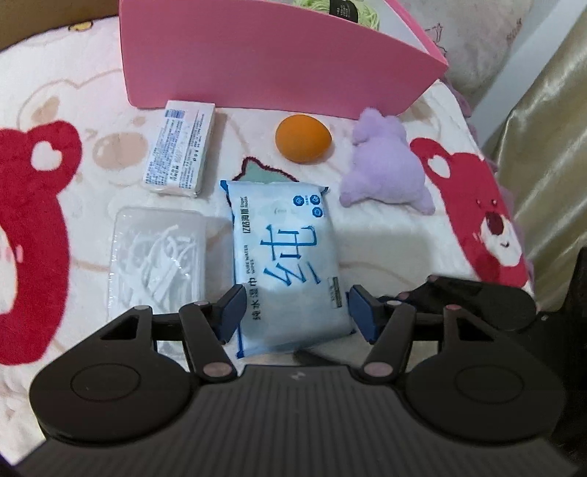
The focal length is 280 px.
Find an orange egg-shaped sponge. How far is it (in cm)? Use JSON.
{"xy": [302, 138], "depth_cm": 20.5}
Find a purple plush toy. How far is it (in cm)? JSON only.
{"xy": [386, 173], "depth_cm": 21.8}
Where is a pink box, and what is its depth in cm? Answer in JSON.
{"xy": [231, 53], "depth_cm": 16.6}
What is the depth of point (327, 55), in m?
0.18
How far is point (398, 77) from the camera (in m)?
0.21
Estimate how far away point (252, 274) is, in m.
0.17
